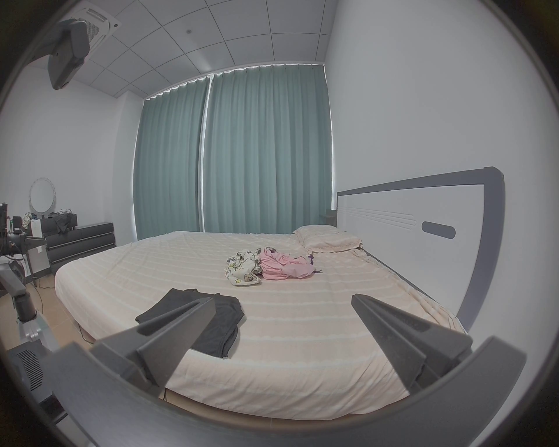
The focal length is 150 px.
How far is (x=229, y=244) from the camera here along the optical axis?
48.80 inches

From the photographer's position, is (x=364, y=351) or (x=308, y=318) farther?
(x=308, y=318)

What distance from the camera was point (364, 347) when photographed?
27.4cm

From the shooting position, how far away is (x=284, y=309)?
459 mm

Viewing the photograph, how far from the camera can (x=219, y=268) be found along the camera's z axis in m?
0.761

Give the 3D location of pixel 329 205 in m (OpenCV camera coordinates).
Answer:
(0.667, -0.240, 1.931)

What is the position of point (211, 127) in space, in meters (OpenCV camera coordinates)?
(-0.976, -1.397, 1.833)

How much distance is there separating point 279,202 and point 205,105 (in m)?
1.884

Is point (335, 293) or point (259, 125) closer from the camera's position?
point (335, 293)

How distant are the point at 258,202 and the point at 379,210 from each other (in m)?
1.466

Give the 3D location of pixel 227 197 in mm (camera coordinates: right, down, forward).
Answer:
(-692, -363, 1967)

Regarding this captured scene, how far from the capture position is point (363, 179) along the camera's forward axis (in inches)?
39.38

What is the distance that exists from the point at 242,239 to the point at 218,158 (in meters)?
1.263

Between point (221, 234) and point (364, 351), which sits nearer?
point (364, 351)

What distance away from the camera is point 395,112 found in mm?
527

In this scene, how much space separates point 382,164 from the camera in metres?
0.730

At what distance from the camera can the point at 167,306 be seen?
0.389 metres

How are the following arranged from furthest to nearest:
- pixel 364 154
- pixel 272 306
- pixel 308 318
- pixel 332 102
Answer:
pixel 332 102 → pixel 364 154 → pixel 272 306 → pixel 308 318

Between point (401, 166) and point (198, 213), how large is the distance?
226.4 cm

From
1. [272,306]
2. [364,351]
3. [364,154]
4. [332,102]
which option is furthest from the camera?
[332,102]

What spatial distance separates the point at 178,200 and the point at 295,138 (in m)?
1.904

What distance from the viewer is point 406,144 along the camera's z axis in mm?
503

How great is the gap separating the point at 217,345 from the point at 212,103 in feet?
8.855
